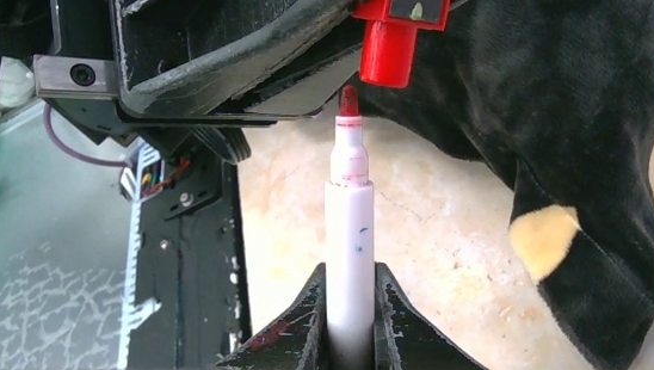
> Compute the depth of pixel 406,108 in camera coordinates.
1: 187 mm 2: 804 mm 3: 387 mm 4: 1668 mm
3
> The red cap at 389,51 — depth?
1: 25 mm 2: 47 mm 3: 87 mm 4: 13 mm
3
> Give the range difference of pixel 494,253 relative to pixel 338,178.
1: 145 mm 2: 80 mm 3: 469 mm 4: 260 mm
4
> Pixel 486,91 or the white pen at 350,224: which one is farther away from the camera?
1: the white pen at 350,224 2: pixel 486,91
2
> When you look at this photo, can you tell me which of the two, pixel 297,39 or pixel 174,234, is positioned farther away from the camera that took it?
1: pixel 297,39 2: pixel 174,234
2
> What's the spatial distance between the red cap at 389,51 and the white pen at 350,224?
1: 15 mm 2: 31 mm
2
